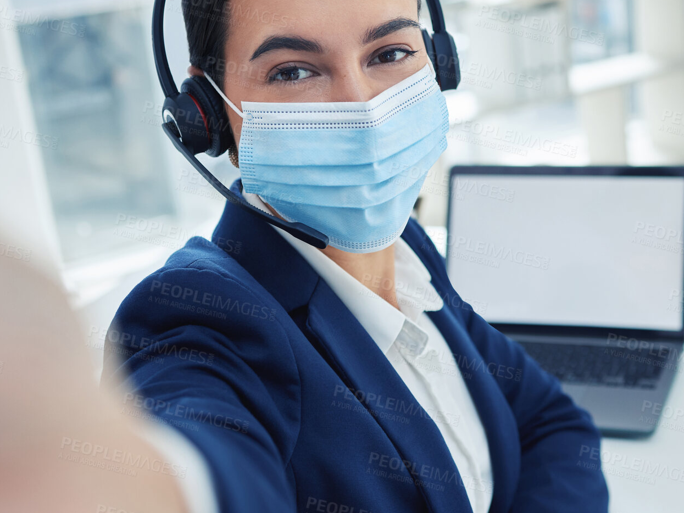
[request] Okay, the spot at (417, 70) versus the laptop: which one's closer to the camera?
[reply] The spot at (417, 70)
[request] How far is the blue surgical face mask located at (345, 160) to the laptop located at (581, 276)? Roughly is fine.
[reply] ~39 centimetres
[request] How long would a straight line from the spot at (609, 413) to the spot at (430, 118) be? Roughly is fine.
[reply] ~33 centimetres
